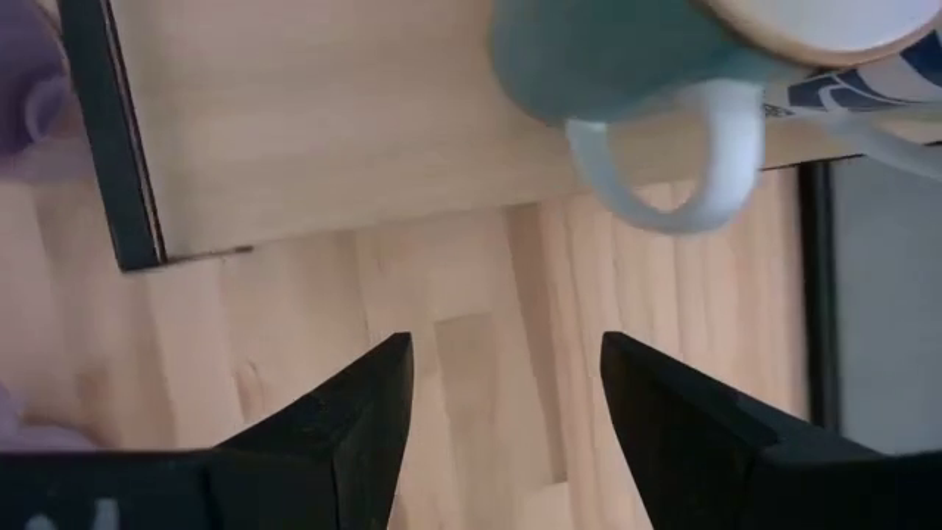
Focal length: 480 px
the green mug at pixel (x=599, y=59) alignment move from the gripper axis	Right 2.7 cm / up 6.3 cm
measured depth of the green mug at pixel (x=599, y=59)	13.7 cm
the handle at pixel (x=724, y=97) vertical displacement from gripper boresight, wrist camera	Up 5.4 cm
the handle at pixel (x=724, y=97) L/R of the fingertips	Right
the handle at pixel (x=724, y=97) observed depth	11.6 cm
